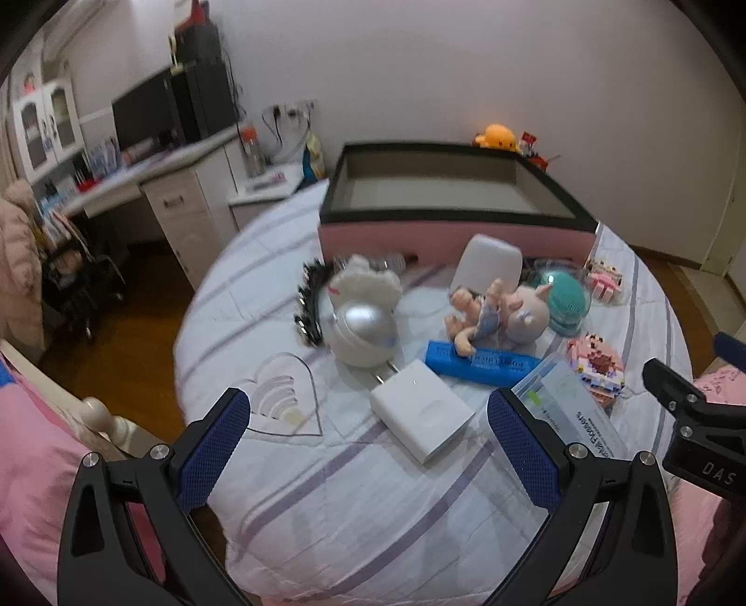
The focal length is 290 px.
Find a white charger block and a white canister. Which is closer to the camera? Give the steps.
White charger block: pixel (422, 417), depth ≈ 14.5 cm
White canister: pixel (487, 264), depth ≈ 20.5 cm
Compare the depths: 14.5 < 20.5
Closer: white charger block
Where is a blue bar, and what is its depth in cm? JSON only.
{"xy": [485, 366], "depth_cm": 17.2}
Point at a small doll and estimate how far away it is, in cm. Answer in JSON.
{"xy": [501, 313], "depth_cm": 17.9}
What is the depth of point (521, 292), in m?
0.177
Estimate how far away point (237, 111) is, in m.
1.084
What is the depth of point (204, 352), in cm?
20.5
